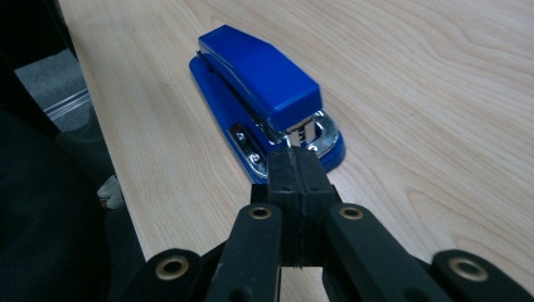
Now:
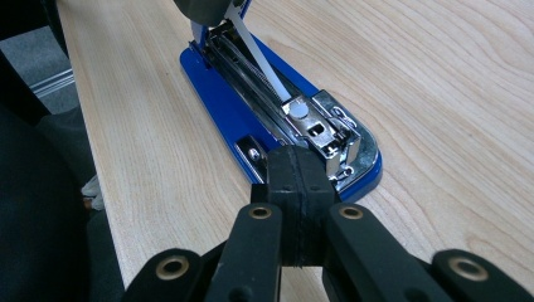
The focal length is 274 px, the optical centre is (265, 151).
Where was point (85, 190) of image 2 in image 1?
[100, 192]
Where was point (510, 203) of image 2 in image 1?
[440, 162]
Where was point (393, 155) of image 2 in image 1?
[351, 134]
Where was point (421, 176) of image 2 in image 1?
[372, 148]
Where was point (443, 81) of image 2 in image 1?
[392, 74]
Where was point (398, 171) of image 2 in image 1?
[356, 147]
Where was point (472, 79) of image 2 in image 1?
[414, 71]
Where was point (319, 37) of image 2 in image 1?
[291, 46]
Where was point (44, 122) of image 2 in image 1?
[61, 137]
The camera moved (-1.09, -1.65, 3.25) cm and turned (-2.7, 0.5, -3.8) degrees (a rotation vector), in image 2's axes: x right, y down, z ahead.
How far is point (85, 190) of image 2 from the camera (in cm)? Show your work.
In image 1: (100, 192)
Lens distortion: small
Without the rotation = (100, 192) rotated by (2.7, -0.5, 3.8) degrees = (96, 168)
Shift in y = 168 - 190 = -22 px
Pixels from centre = 168 - 151 = 17 px
Depth = (focal length · move down - pixels from centre · move ahead) / shift = (274 · (-1.65) - 17 · 3.25) / (-22) = (-452.1 - 55.25) / (-22) = -507.35 / (-22) = 23.1 cm
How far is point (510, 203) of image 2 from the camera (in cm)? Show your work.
In image 1: (440, 162)
Lens distortion: small
Without the rotation = (440, 162) rotated by (2.7, -0.5, 3.8) degrees = (436, 160)
Shift in x = 436 - 510 = -74 px
Pixels from centre = 436 - 265 = 171 px
Depth = (focal length · move right - pixels from centre · move ahead) / shift = (274 · (-1.09) - 171 · 3.25) / (-74) = (-298.66 - 555.75) / (-74) = -854.41 / (-74) = 11.5 cm
